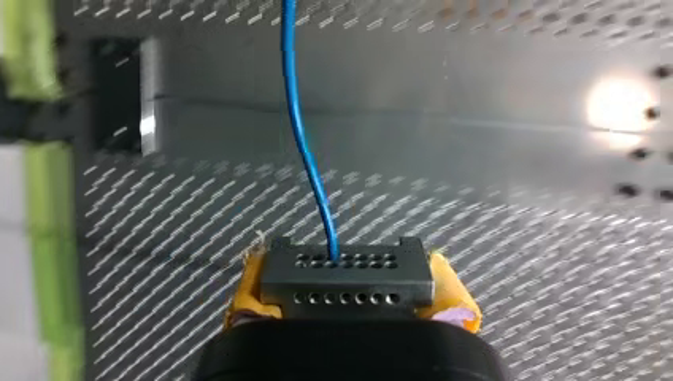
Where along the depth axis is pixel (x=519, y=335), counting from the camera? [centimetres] The distance from the camera to pixel (x=519, y=335) is 43.4 centimetres.
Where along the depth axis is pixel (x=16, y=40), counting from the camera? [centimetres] The distance from the camera to pixel (x=16, y=40) is 43.2 centimetres.
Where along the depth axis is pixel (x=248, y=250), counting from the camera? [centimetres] The distance from the camera to pixel (x=248, y=250) is 45.4 centimetres.
